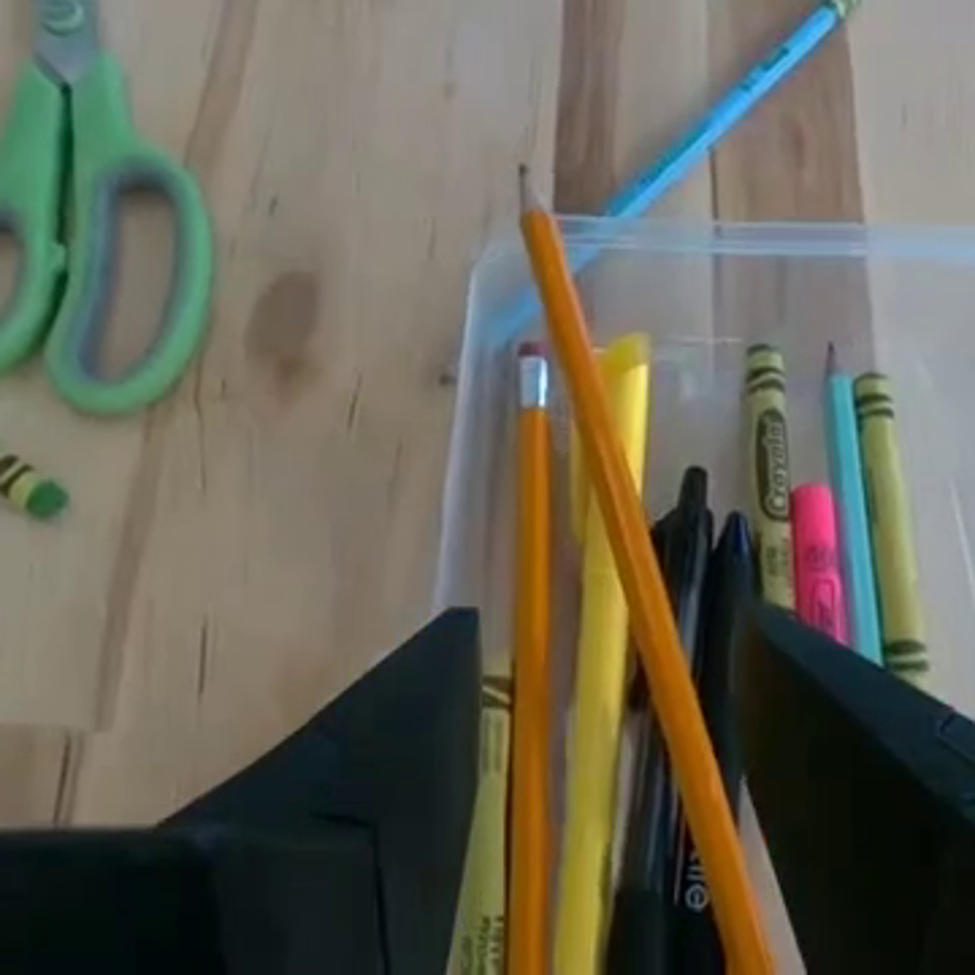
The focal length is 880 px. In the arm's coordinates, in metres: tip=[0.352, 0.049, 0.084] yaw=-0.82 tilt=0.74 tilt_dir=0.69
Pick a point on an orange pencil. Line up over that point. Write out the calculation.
Orange pencil: at (532, 813)
Where the gripper would land: (553, 719)
Gap right in the picture ~ -0.004 m
Gap up in the picture ~ -0.019 m
Picture right, in the arm's axes = (cos(yaw), sin(yaw)) = (cos(-0.82), sin(-0.82)) = (0.682, -0.731)
Picture up, in the arm's axes = (-sin(yaw), cos(yaw)) = (0.731, 0.682)
Move = gap right * picture right + gap up * picture up = -0.004 * (0.682, -0.731) + (-0.019) * (0.731, 0.682) = (-0.017, -0.010) m
Goal = tip + move = (0.352, 0.049) + (-0.017, -0.010) = (0.335, 0.039) m
Length of the move = sqrt((-0.017)**2 + (-0.010)**2) = 0.01972 m
Lined up before the move (within 0.02 m)? 0.01972 < 0.02, so yes
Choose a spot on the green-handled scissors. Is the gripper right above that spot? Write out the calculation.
Green-handled scissors: at (74, 158)
Where the gripper would land: (553, 719)
Gap right in the picture ~ -0.121 m
Gap up in the picture ~ 0.136 m
Picture right, in the arm's axes = (cos(yaw), sin(yaw)) = (cos(-0.82), sin(-0.82)) = (0.682, -0.731)
Picture up, in the arm's axes = (-sin(yaw), cos(yaw)) = (0.731, 0.682)
Move = gap right * picture right + gap up * picture up = -0.121 * (0.682, -0.731) + 0.136 * (0.731, 0.682) = (0.017, 0.181) m
Goal = tip + move = (0.352, 0.049) + (0.017, 0.181) = (0.369, 0.230) m
Length of the move = sqrt(0.017**2 + 0.181**2) = 0.182 m
Lined up (within 0.02 m)? 0.182 >= 0.02, so no
